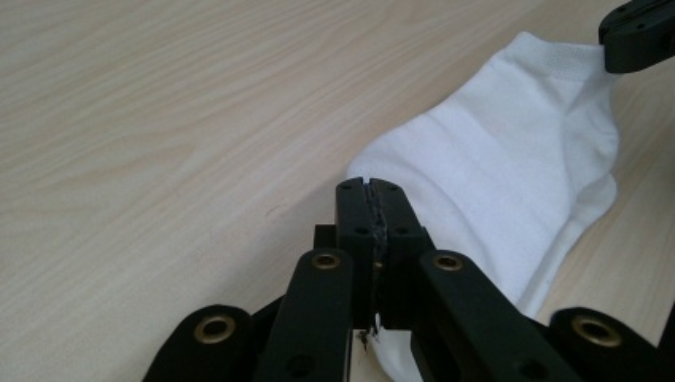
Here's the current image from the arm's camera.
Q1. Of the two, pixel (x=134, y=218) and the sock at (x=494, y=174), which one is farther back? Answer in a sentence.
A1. Looking at pixel (x=134, y=218) and the sock at (x=494, y=174), the one further back is the sock at (x=494, y=174).

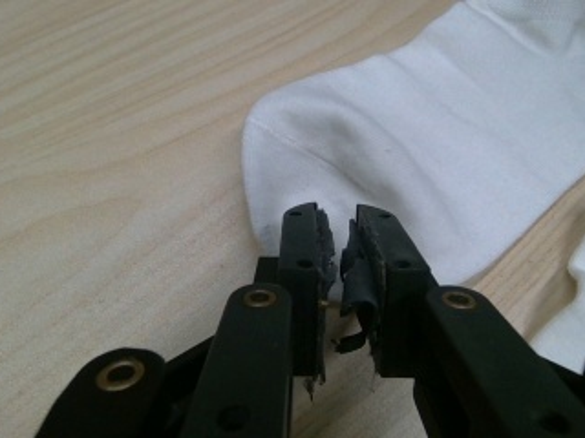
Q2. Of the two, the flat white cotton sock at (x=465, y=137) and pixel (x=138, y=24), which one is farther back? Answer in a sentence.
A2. Looking at the flat white cotton sock at (x=465, y=137) and pixel (x=138, y=24), the one further back is pixel (x=138, y=24).

